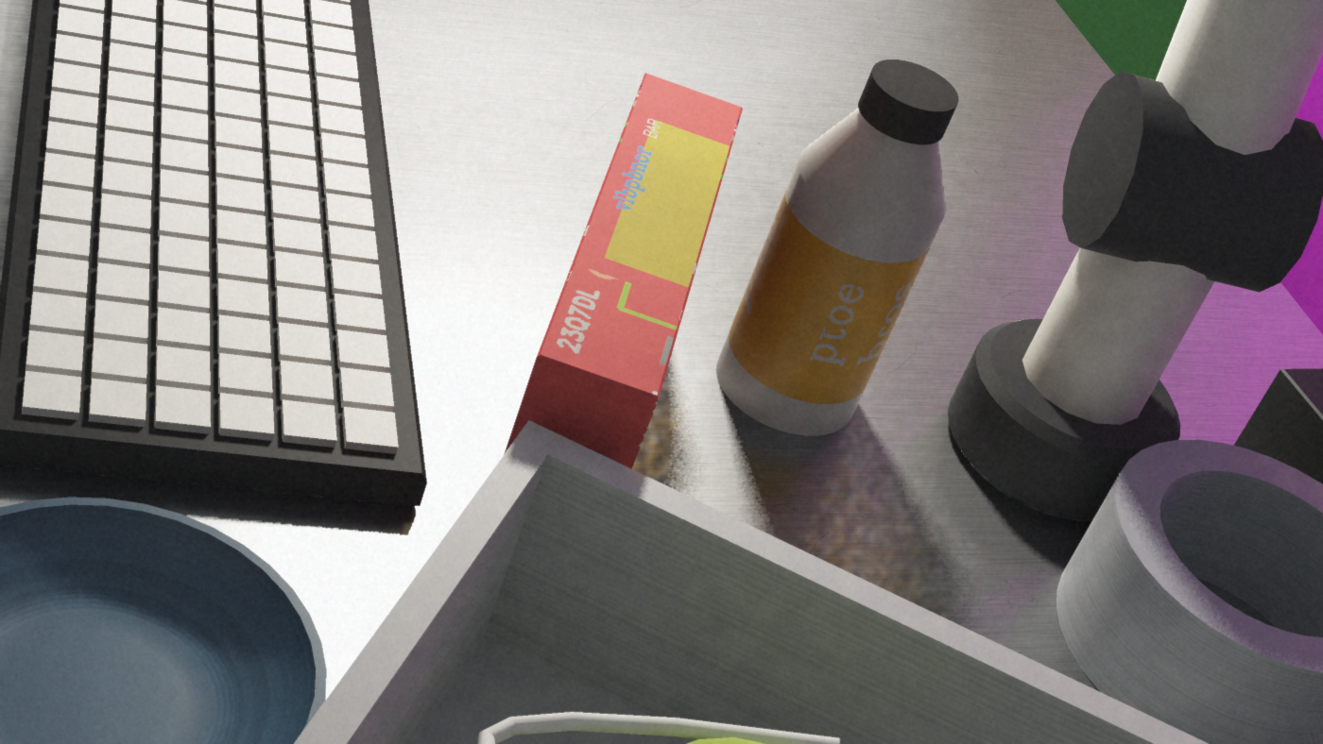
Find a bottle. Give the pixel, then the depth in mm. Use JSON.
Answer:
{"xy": [841, 256], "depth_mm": 691}

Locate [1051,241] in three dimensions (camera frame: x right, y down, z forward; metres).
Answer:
(0.166, -0.056, 0.894)

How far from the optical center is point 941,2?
1.046m

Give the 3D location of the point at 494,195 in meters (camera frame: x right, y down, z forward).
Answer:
(-0.063, -0.067, 0.796)

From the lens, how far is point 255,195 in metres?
0.722

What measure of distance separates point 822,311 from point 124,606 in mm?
253

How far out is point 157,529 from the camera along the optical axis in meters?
0.585

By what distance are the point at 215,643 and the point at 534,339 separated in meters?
0.196

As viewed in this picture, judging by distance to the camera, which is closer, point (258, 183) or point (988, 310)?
point (258, 183)

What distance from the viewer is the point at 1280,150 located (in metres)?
0.677

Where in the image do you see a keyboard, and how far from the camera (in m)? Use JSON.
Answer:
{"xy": [207, 253], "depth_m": 0.689}

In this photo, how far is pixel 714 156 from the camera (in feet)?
2.240

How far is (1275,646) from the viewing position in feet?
2.113

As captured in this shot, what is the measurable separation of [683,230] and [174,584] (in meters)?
0.185

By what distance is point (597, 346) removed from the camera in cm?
58.4

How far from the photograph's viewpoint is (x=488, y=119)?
2.745 ft

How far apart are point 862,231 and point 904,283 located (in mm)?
32

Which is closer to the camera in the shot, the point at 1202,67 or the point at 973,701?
the point at 973,701

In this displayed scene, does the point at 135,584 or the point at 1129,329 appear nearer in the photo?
the point at 135,584
